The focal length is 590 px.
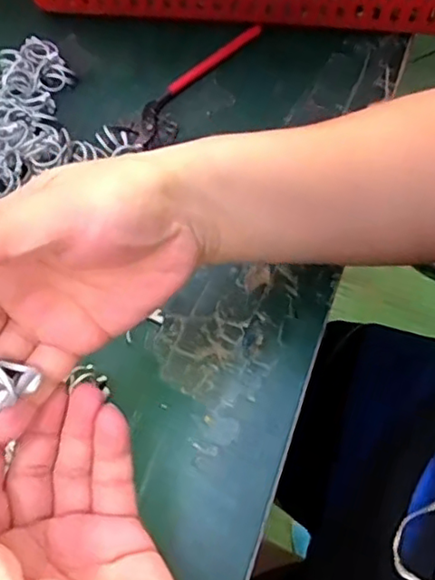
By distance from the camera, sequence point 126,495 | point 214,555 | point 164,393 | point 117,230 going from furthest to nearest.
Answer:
point 164,393, point 214,555, point 126,495, point 117,230

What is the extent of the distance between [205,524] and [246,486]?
2.8 cm

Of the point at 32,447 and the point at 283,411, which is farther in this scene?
the point at 283,411

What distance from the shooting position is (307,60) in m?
0.448

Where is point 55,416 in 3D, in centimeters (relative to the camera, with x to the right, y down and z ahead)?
(-7.0, 5.3, 26.7)

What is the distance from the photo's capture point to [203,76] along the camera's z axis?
1.461 ft

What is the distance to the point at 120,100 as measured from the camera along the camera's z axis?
44.7cm

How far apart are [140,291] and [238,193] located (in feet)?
0.194

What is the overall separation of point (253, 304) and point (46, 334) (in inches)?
5.90

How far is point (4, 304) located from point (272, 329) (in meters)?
0.169

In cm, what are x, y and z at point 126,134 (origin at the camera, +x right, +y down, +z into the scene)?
(-6.7, -11.5, 42.6)

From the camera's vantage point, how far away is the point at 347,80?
0.440 m

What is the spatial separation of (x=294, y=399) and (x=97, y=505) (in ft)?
0.429

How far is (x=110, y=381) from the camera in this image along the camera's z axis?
354 mm

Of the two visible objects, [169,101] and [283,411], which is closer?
[283,411]

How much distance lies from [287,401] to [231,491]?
0.184 feet

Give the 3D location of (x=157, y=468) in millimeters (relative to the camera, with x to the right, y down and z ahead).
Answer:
(-32, 94, 335)

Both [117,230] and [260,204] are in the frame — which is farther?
[260,204]

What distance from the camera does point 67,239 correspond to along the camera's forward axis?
0.213m

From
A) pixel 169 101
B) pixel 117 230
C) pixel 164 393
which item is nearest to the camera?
pixel 117 230

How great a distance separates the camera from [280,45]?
1.486 feet

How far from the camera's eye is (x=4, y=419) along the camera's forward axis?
25.0 cm

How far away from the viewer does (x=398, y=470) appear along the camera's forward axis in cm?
44.5
